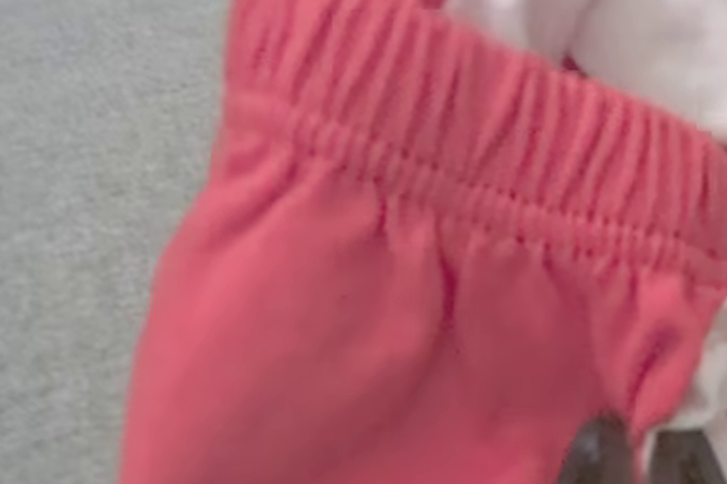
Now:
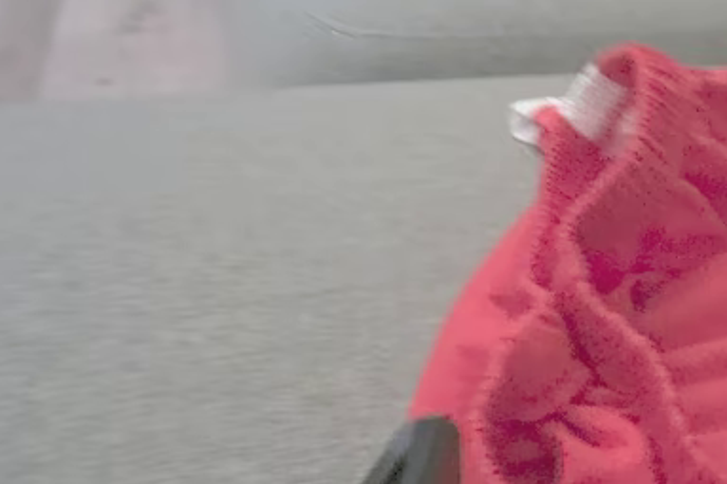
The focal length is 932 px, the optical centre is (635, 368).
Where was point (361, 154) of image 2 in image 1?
[82, 34]
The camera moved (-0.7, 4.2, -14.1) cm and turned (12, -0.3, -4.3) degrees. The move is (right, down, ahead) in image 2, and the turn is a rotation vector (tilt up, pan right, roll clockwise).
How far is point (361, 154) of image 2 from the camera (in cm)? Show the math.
Same point in image 1: (82, 34)
Lens distortion: too large to triangulate
Estimated depth ~ 33.7 cm
